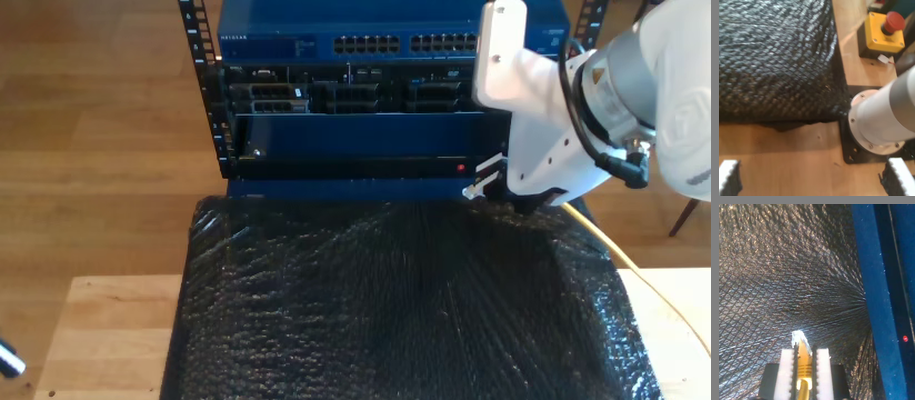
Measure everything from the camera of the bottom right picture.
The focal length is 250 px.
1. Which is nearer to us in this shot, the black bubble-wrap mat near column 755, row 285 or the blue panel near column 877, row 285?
The black bubble-wrap mat
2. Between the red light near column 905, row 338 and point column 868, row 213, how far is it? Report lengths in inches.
Around 9.9 in
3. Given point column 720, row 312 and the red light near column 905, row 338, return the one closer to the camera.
Point column 720, row 312
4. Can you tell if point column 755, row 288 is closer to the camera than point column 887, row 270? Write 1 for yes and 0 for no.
1
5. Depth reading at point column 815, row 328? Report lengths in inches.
Around 15.4 in
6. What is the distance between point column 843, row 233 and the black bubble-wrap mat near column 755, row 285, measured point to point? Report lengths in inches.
Around 6.9 in
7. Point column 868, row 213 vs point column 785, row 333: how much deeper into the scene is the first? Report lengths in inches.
Around 4.9 in
